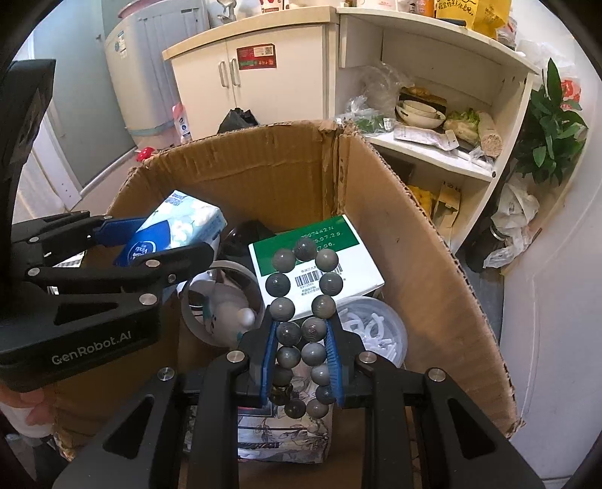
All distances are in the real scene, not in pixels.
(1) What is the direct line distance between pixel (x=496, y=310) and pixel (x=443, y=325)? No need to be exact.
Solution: About 0.92 metres.
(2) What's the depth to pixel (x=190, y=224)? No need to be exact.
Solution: Pixel (x=190, y=224) sits about 0.13 metres away.
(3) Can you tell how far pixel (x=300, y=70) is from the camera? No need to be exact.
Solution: Roughly 0.47 metres from the viewpoint.
